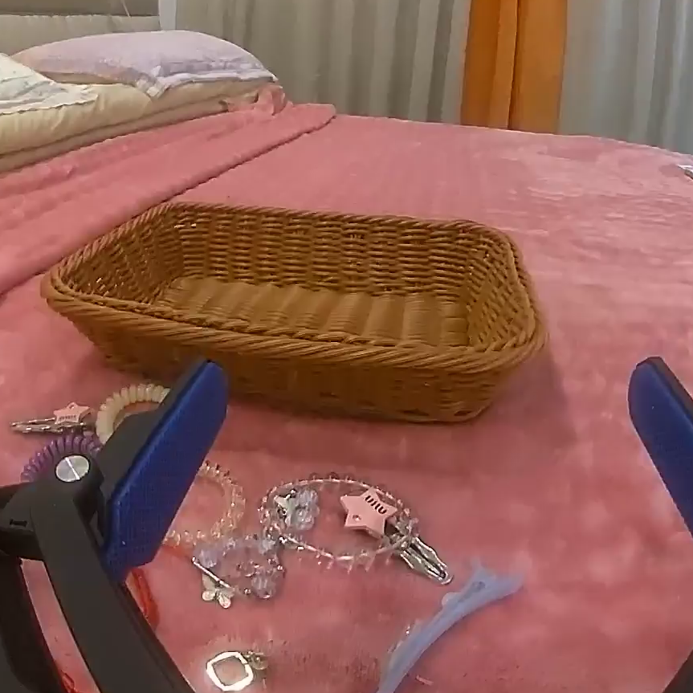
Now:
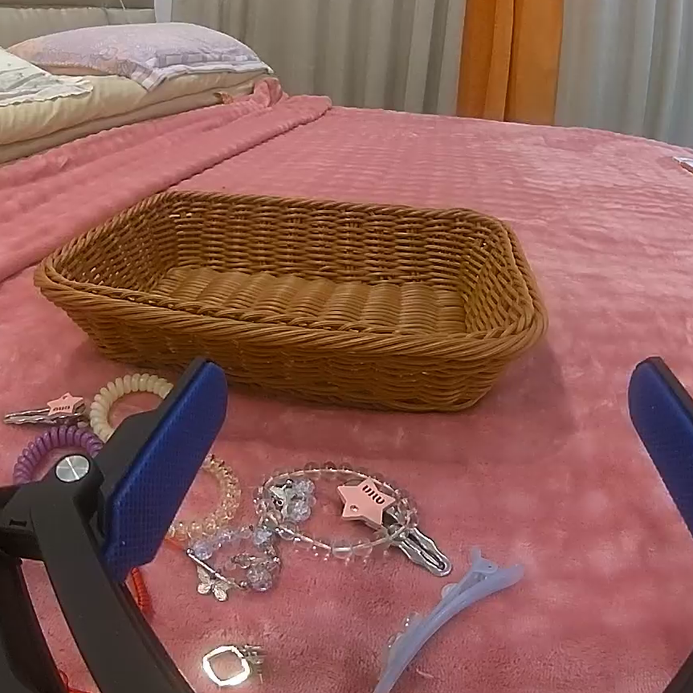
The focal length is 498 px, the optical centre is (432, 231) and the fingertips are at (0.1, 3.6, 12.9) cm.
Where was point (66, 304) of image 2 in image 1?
[72, 315]
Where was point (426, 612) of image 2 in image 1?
[427, 620]
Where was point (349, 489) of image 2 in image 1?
[352, 499]
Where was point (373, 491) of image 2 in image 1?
[376, 501]
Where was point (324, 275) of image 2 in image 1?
[328, 286]
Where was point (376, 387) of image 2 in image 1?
[379, 398]
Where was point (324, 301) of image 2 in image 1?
[328, 313]
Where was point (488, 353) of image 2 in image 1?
[490, 366]
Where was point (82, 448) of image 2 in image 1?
[85, 453]
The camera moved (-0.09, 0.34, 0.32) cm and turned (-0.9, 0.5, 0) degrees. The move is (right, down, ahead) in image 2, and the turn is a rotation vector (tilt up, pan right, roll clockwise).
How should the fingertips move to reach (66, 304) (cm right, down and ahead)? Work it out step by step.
Same point in image 1: (72, 315)
Lens distortion: too large to triangulate
Depth ≈ 20.5 cm
Right of the camera ≈ -19.1 cm
Down from the camera ≈ 3.8 cm
From the fingertips = (right, down, depth) − fingertips = (-19.1, 3.8, 20.5) − (0.1, 3.6, 12.9) = (-19.2, 0.2, 7.6) cm
Between the fingers? no
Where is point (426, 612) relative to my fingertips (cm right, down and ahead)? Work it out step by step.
Same point in image 1: (427, 620)
Lens distortion: too large to triangulate
Depth ≈ 13.7 cm
Right of the camera ≈ -0.2 cm
Down from the camera ≈ 13.5 cm
From the fingertips = (right, down, depth) − fingertips = (-0.2, 13.5, 13.7) − (0.1, 3.6, 12.9) = (-0.3, 9.9, 0.8) cm
Between the fingers? no
